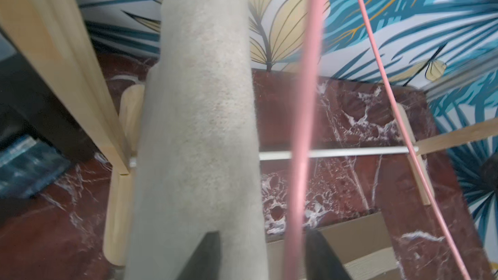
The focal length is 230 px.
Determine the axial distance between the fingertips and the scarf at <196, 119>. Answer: Around 5.1 cm.
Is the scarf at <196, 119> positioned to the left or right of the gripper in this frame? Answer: Left.
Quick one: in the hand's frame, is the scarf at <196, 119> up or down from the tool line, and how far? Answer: Up 2.6 cm.
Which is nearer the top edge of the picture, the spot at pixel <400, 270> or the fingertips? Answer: The fingertips.
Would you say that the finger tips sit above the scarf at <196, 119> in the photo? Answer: No.
